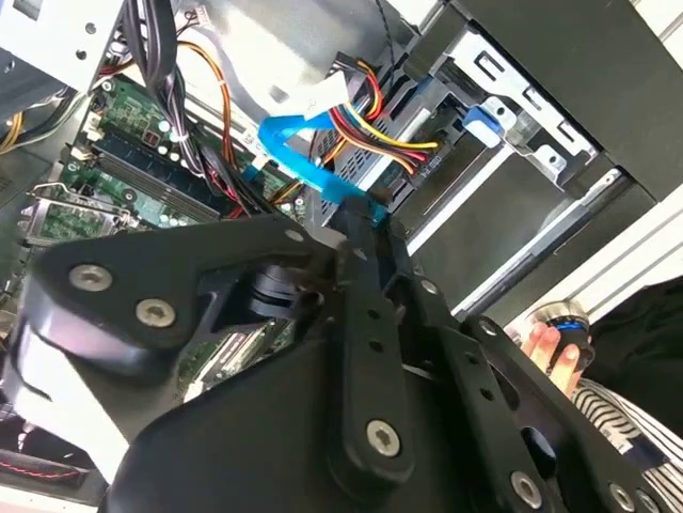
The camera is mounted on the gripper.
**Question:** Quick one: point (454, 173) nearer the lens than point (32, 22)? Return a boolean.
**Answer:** false

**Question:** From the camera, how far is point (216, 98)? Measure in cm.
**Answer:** 30.7 cm

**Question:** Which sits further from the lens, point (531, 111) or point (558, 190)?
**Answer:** point (558, 190)

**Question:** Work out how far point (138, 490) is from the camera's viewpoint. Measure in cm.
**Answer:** 5.0 cm

